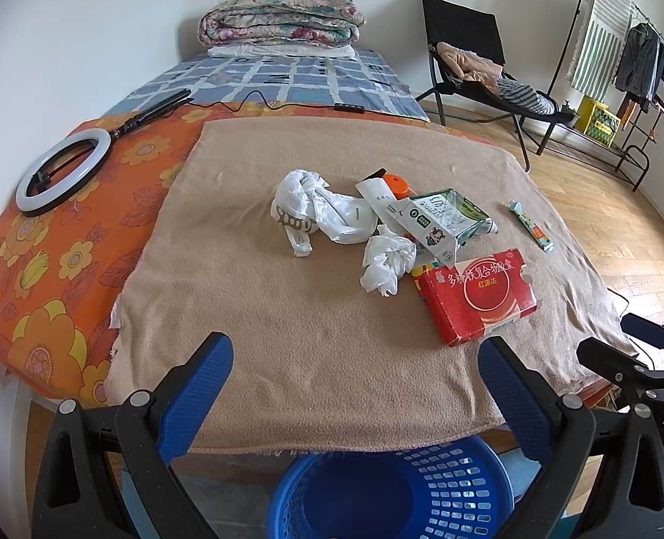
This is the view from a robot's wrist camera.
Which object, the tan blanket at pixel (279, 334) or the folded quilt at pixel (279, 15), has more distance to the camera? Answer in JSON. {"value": "folded quilt"}
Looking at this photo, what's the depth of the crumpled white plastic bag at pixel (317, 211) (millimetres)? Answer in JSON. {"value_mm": 301}
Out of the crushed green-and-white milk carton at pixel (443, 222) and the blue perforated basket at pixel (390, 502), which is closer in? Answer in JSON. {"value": "crushed green-and-white milk carton"}
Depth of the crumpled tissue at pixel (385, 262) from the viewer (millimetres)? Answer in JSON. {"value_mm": 285}
